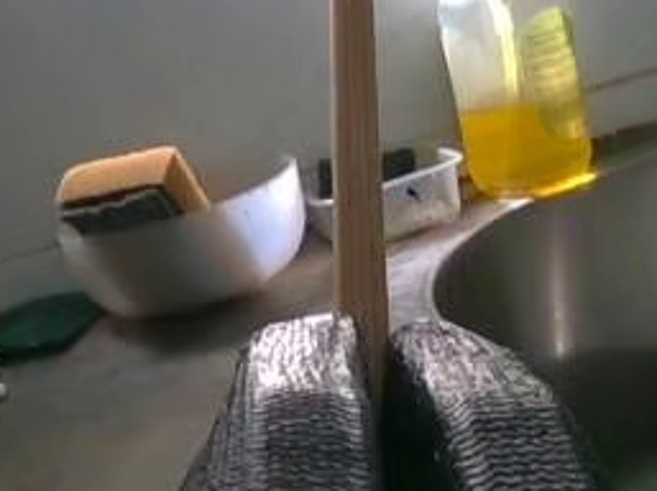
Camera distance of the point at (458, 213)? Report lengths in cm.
57.9 cm
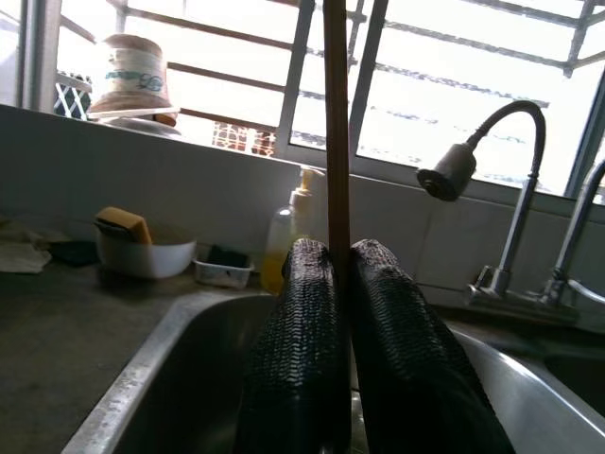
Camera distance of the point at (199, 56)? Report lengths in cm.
94.9 cm
